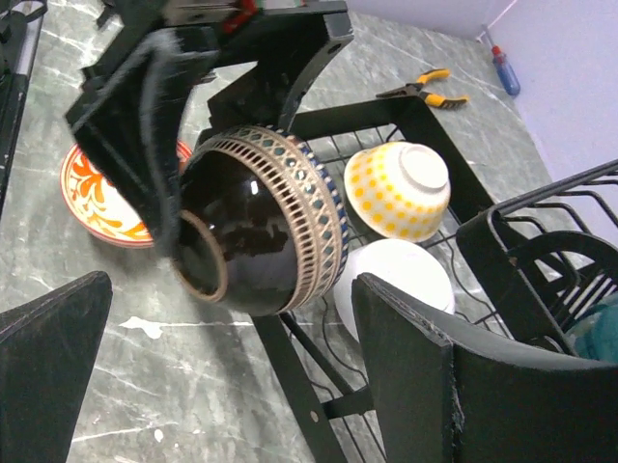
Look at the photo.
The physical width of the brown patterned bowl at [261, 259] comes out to 8cm.
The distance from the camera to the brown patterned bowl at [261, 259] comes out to 20cm.
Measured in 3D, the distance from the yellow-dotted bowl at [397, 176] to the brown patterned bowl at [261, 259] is 26cm.
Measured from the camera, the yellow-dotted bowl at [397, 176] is 41cm away.
